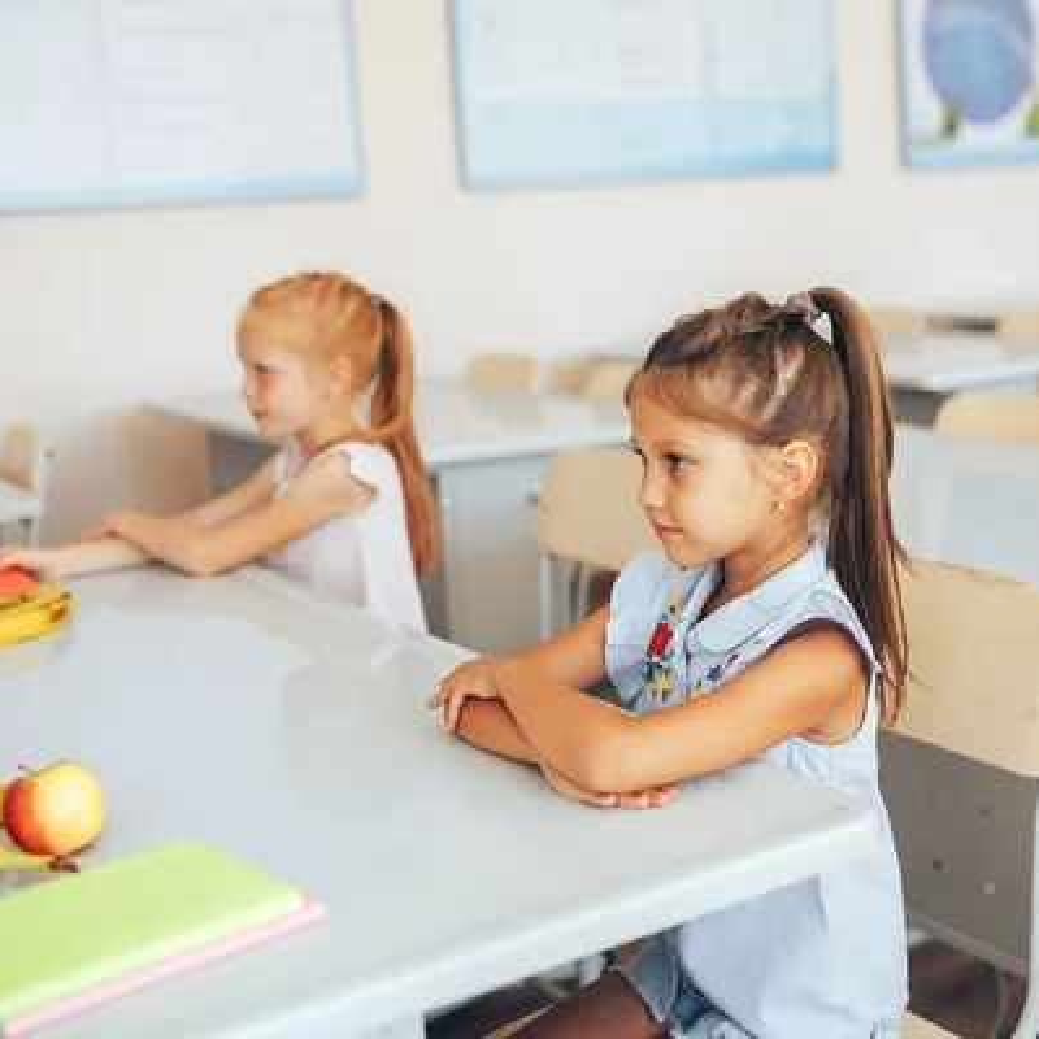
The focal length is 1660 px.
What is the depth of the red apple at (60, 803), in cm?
110.1
